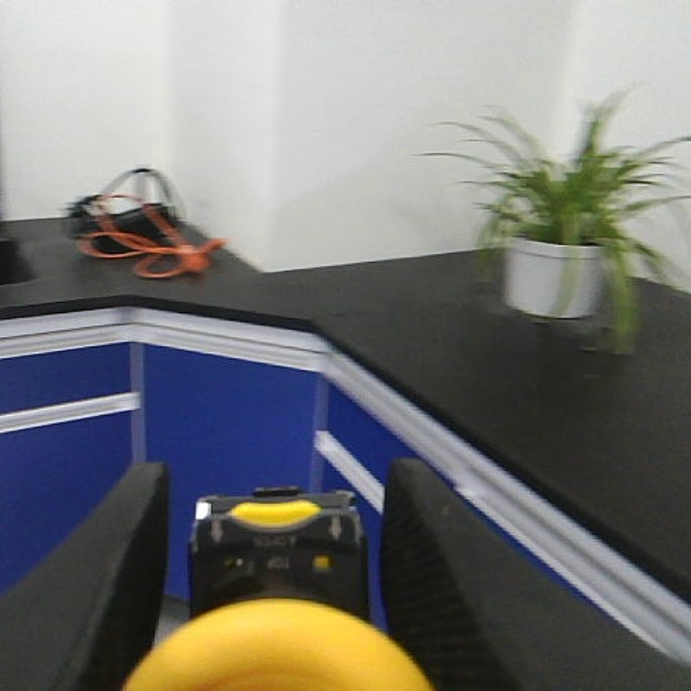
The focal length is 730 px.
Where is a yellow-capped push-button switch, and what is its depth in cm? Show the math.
Position in the image: (287, 513)
Endpoints: (232, 516), (318, 512)
Size in the image = √((318 − 232)² + (516 − 512)²) = 86 px
Real size ≈ 1.3 cm
Depth = focal length × real size / size in the image = 730 × 1.3 / 86 = 11.0 cm
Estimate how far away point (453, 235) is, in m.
1.701
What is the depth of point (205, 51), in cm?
170.5
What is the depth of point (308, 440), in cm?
133.7
